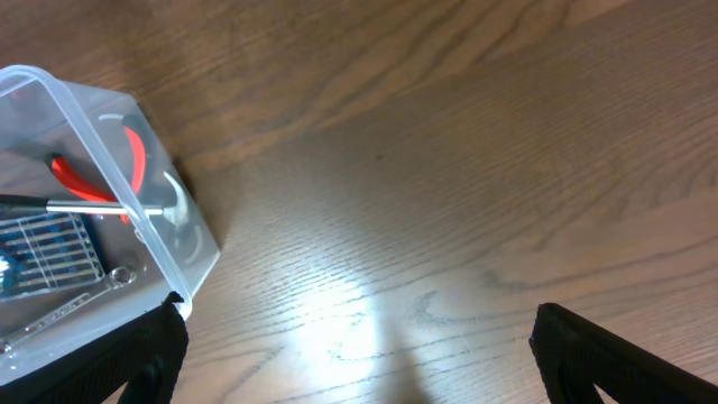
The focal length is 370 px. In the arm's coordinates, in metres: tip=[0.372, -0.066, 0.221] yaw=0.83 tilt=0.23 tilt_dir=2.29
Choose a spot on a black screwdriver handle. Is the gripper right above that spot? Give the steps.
Black screwdriver handle: pixel (18, 207)
Going straight down, the gripper lands at: (350, 187)
Offset right in the image ≈ -0.259 m
Offset up in the image ≈ -0.010 m
Image right, in the arm's axes = (cos(yaw), sin(yaw)) = (cos(0.83), sin(0.83)) = (0.675, 0.738)
Image up, in the arm's axes = (-sin(yaw), cos(yaw)) = (-0.738, 0.675)
Move = offset right × image right + offset up × image up = -0.259 × (0.675, 0.738) + (-0.010) × (-0.738, 0.675) = (-0.167, -0.198) m
Goal = tip + move = (0.372, -0.066) + (-0.167, -0.198) = (0.205, -0.264) m
Distance to move = √((-0.167)² + (-0.198)²) = 0.259 m
Lined up (within 0.02 m)? 0.259 ≥ 0.02, so no
